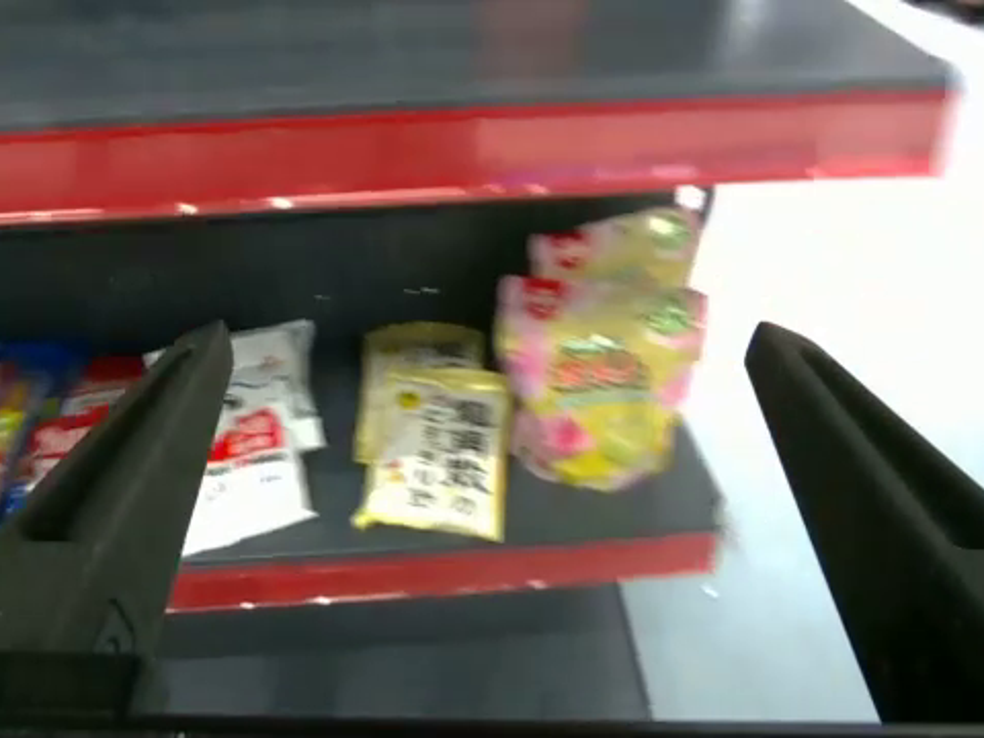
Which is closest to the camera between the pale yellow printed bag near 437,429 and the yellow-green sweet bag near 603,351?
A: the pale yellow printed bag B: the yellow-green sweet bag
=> B
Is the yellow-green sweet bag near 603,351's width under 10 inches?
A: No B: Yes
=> B
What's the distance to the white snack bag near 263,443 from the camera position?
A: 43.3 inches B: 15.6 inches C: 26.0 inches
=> C
